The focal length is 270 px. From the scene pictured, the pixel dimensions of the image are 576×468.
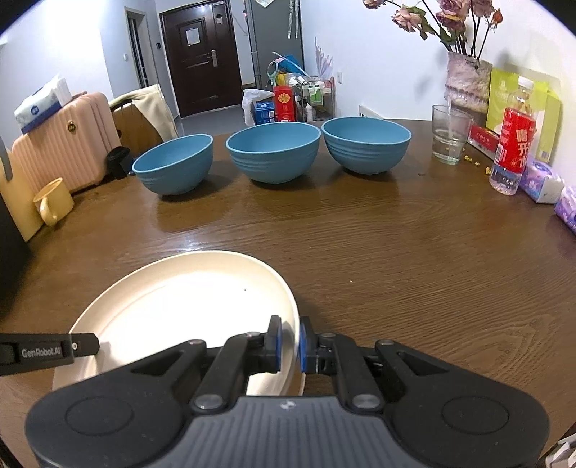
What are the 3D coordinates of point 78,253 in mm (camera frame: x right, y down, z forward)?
(-355, -11, 349)

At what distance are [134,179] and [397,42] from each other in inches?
44.75

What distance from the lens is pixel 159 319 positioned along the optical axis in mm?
198

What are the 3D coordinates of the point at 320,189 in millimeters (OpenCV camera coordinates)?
(48, -106, 392)

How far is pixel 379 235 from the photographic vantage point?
308mm

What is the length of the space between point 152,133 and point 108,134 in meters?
0.202

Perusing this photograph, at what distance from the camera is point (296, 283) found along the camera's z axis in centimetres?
27.0

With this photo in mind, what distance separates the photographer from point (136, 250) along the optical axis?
0.334m

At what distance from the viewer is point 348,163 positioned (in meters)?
0.388

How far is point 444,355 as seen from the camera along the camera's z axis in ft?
0.640

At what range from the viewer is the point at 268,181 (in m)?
0.393

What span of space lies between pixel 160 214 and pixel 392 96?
1.151 metres

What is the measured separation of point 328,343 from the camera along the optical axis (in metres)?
0.098

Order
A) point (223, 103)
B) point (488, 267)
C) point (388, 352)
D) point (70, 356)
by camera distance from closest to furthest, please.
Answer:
point (388, 352), point (70, 356), point (488, 267), point (223, 103)

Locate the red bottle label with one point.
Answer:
(517, 146)

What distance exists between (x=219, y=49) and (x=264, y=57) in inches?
75.49

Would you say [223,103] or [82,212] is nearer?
[82,212]

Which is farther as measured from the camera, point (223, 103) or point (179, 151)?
point (223, 103)
